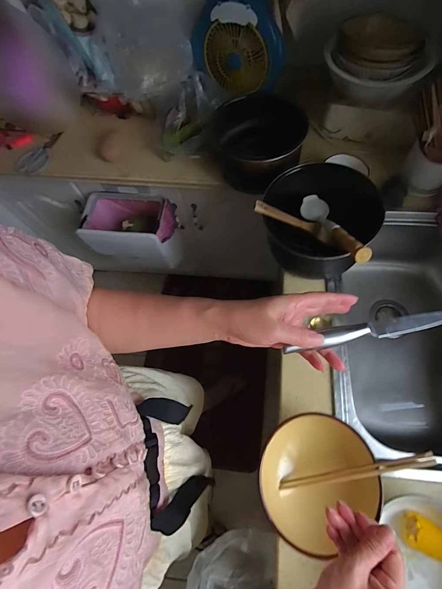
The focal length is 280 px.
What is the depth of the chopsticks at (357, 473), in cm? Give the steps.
Edge pixels: (279, 486), (435, 458)
Actual size ≈ 24.1 cm
Size in the image = √((435 − 279)² + (486 − 458)²) = 158 px
Depth = focal length × actual size / size in the image = 280 × 24.1 / 158 = 42.7 cm
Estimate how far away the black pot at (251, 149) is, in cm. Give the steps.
Edge pixels: (257, 92), (257, 194)
Actual size ≈ 25.7 cm
Size in the image = 194 − 92 = 102 px
Depth = focal length × actual size / size in the image = 280 × 25.7 / 102 = 70.5 cm
